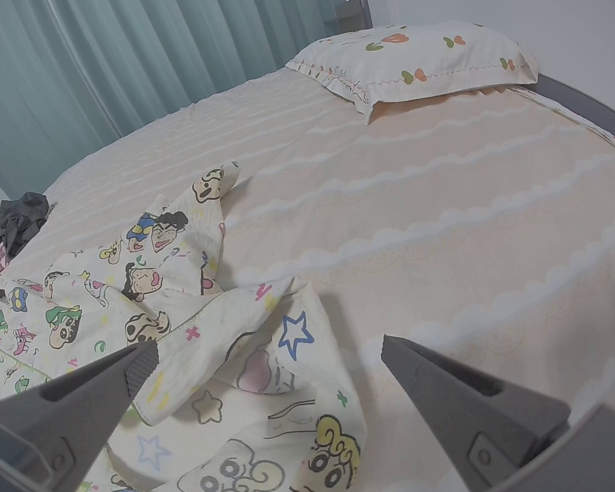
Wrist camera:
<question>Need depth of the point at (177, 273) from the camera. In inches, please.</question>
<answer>around 6.2 inches</answer>
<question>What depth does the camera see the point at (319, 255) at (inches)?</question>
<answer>around 7.3 inches</answer>
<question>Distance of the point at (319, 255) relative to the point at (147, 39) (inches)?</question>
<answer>around 63.9 inches</answer>
